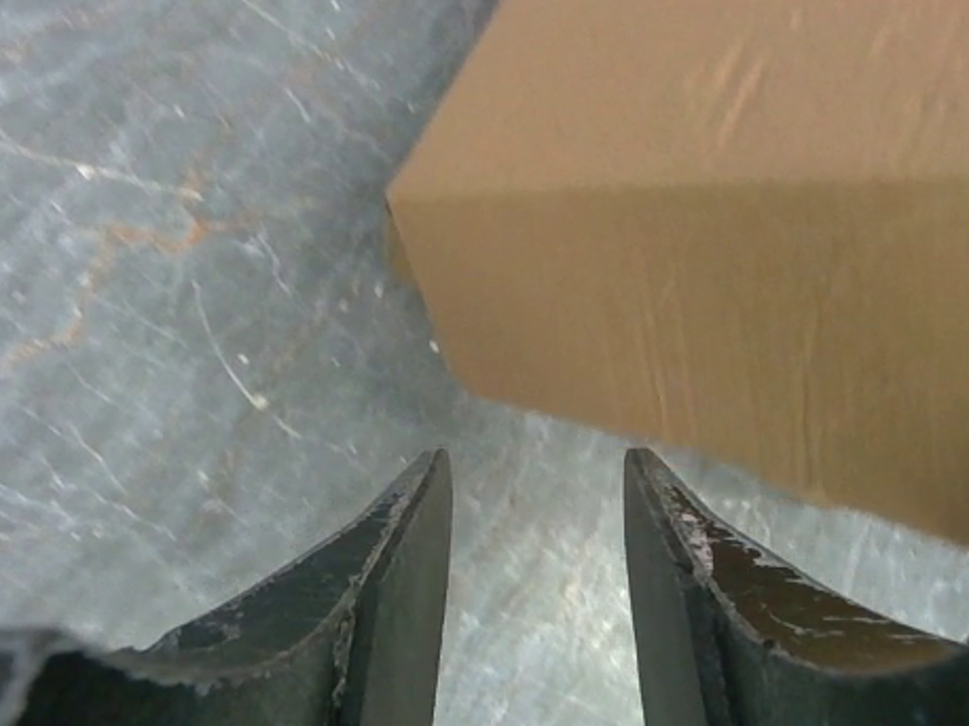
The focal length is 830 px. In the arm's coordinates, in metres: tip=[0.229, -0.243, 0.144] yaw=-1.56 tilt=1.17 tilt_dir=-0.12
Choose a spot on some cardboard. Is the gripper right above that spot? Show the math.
Cardboard: at (769, 187)
Spot straight below the gripper: (414, 525)
Error right in the picture ≈ 0.027 m
Error up in the picture ≈ 0.040 m
Picture right, in the arm's axes = (cos(yaw), sin(yaw)) = (cos(-1.56), sin(-1.56)) = (0.011, -1.000)
Picture up, in the arm's axes = (-sin(yaw), cos(yaw)) = (1.000, 0.011)
Move = error right · picture right + error up · picture up = 0.027 · (0.011, -1.000) + 0.040 · (1.000, 0.011) = (0.040, -0.027) m
Target = tip + move = (0.229, -0.243) + (0.040, -0.027) = (0.269, -0.270) m
Distance to move = √(0.040² + (-0.027)²) = 0.048 m
Lined up (within 0.02 m)? 0.048 ≥ 0.02, so no
